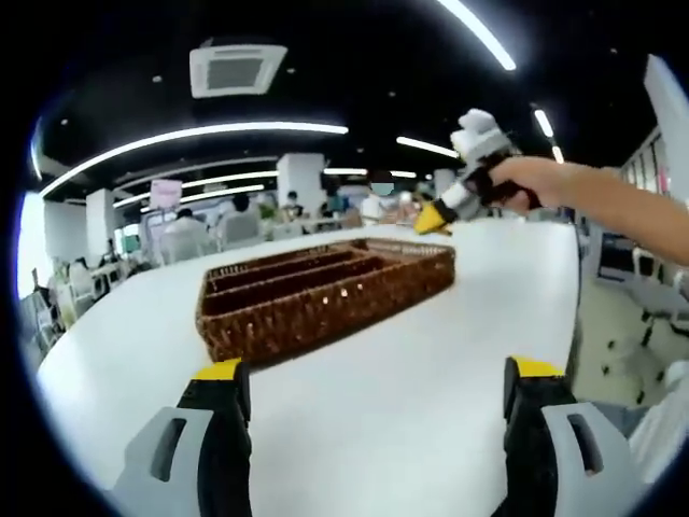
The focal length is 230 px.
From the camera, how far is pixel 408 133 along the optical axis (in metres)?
3.832

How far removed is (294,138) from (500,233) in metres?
4.264

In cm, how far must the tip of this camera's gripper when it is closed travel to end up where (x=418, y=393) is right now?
5.1

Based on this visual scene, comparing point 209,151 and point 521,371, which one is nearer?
point 521,371

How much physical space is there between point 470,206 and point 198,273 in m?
0.694

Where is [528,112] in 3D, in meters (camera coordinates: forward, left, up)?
(2.430, -2.724, 2.573)

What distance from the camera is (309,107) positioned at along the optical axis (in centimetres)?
270.0

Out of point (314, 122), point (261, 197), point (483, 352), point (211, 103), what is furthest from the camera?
point (261, 197)

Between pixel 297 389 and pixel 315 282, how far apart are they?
0.551 feet

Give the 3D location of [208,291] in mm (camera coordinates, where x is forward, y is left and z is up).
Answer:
(252, 212, -34)

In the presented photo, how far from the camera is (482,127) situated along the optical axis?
0.713ft

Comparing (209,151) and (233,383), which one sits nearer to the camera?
(233,383)

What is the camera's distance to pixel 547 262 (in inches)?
14.68

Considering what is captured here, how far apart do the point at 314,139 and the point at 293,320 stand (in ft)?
15.279

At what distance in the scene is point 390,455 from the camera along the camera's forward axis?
3.43 inches

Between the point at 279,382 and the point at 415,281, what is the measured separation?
7.65 inches

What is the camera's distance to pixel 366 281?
23.4cm

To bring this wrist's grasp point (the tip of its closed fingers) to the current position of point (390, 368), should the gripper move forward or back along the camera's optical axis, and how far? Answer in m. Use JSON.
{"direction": "forward", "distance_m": 0.037}

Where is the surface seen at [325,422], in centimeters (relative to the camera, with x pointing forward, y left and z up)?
(11.2, 2.4, -9.5)

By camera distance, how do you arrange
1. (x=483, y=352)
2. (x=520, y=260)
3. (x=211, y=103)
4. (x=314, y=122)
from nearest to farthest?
(x=483, y=352) → (x=520, y=260) → (x=211, y=103) → (x=314, y=122)

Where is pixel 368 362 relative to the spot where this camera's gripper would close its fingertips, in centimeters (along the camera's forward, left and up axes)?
(4.7, -0.5, -2.7)

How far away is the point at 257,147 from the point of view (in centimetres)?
377.8

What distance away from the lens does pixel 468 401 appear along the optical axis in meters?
0.116

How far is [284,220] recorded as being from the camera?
116.49 inches

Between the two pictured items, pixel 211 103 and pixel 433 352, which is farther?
pixel 211 103

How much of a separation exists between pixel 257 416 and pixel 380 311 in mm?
169

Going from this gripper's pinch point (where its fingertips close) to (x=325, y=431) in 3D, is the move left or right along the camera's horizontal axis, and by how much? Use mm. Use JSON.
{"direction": "left", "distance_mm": 21}
